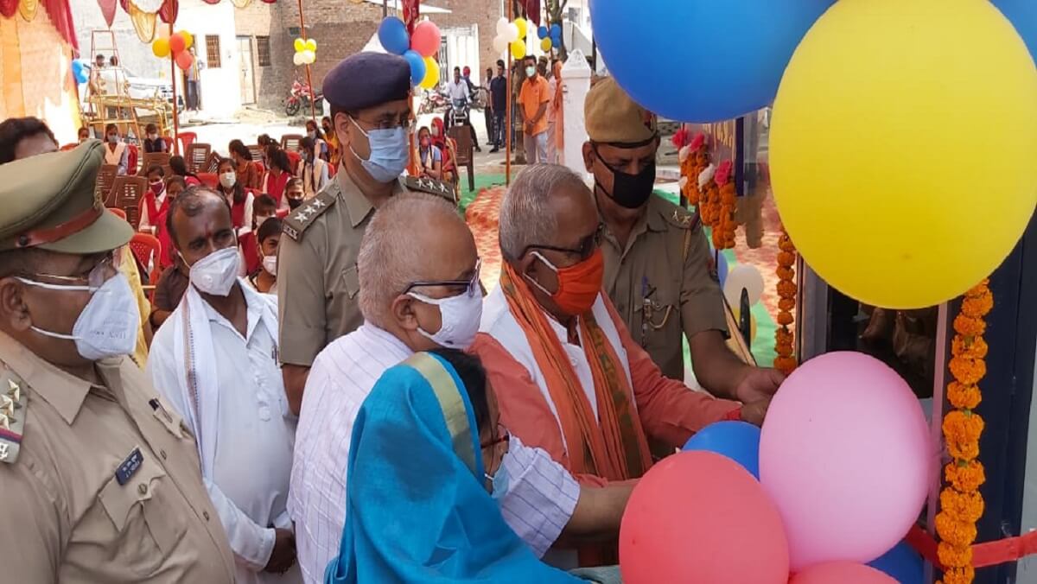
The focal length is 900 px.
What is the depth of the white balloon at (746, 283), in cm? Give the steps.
Edge pixels: (739, 263), (739, 308)
True span ≈ 28.4 cm
Apparent span = 308 − 263 = 45 px
Depth = focal length × true span ÷ apparent span = 900 × 28.4 ÷ 45 = 568.0 cm
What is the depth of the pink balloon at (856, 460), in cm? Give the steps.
Edge pixels: (848, 352), (848, 561)
True span ≈ 34.5 cm
Apparent span = 561 − 352 = 209 px
Depth = focal length × true span ÷ apparent span = 900 × 34.5 ÷ 209 = 148.6 cm
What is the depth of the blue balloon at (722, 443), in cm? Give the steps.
Edge pixels: (682, 447), (759, 476)
True span ≈ 15.9 cm
Apparent span = √((759 − 682)² + (476 − 447)²) = 82 px
Depth = focal length × true span ÷ apparent span = 900 × 15.9 ÷ 82 = 174.5 cm
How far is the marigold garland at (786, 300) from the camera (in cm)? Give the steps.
Edge pixels: (783, 225), (782, 373)
True span ≈ 39.9 cm
Apparent span = √((783 − 782)² + (373 − 225)²) = 148 px
Depth = focal length × true span ÷ apparent span = 900 × 39.9 ÷ 148 = 242.6 cm
